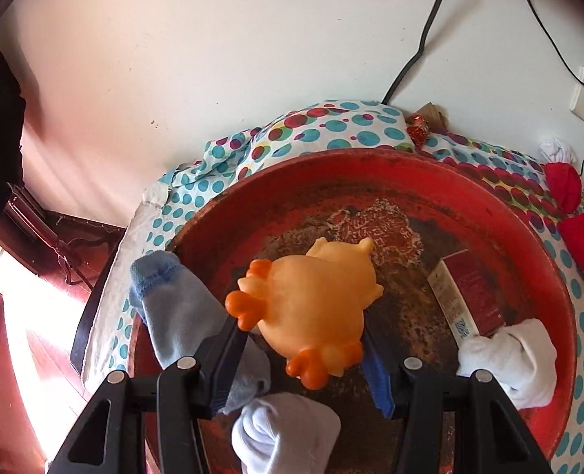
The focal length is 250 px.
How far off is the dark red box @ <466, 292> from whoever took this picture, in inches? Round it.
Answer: approximately 5 in
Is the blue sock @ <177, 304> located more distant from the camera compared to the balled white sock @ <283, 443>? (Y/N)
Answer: Y
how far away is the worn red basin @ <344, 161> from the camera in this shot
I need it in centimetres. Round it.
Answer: approximately 21 cm
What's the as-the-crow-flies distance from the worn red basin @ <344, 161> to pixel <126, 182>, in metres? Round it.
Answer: approximately 0.72 m
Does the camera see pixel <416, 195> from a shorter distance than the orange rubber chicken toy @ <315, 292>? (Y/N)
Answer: N
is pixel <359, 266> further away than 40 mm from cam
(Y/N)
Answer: Y
